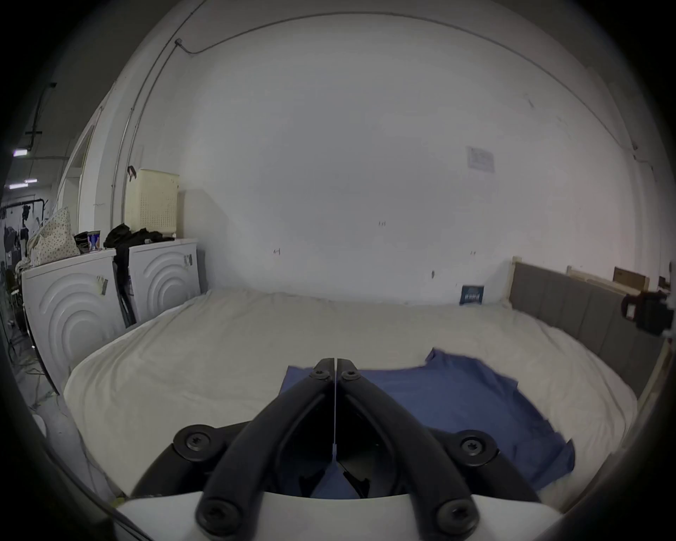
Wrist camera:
I'd like to know how much farther point (x=386, y=303) is than point (x=225, y=410) from where the camera is. Use cm. Return JSON.
Answer:
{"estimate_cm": 86.9}
distance from camera to point (x=236, y=299)? Use cm. Return JSON.
Answer:
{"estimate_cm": 102.0}
i need the depth for point (x=293, y=112)
Use cm. Return JSON.
Answer:
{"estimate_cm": 105.5}
Tell me how far into the scene point (x=399, y=184) sits, measured from the camera. Use cm. Return JSON.
Answer:
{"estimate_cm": 108.0}
If I'm looking through this camera, how far away is point (x=235, y=143)? Use cm. Return JSON.
Answer:
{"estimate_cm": 114.1}
What's the camera depth reading for point (x=252, y=271)? Use cm. Return JSON.
Answer:
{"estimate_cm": 128.9}
What distance separates point (x=386, y=303) from point (x=399, y=184)? Use cm. Return JSON.
Answer:
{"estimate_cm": 72.2}
